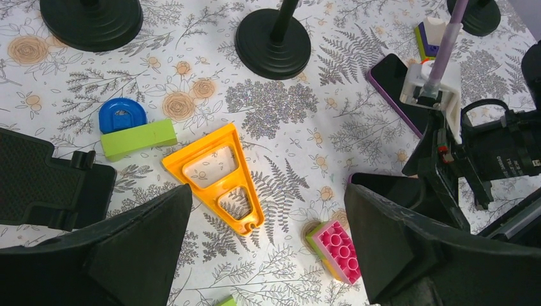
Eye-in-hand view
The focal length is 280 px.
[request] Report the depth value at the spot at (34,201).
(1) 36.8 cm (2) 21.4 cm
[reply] 2
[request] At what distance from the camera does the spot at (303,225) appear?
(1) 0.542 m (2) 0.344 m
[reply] 2
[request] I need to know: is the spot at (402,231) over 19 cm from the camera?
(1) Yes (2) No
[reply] 2
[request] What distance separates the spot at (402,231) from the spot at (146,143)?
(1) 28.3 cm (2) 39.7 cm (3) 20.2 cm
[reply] 1
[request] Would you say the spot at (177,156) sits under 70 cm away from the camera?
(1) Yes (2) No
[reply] 1
